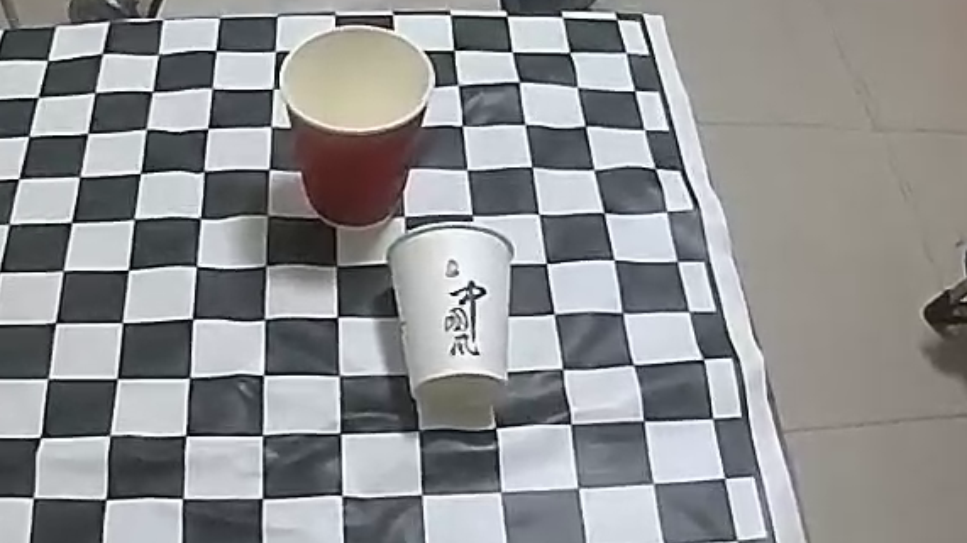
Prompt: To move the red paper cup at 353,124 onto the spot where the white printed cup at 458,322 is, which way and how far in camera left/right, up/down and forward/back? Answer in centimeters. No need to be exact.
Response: Right: 6cm, down: 11cm, back: 1cm

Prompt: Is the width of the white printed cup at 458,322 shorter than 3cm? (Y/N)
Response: N

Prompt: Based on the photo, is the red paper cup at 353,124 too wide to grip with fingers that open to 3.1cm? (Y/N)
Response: Y

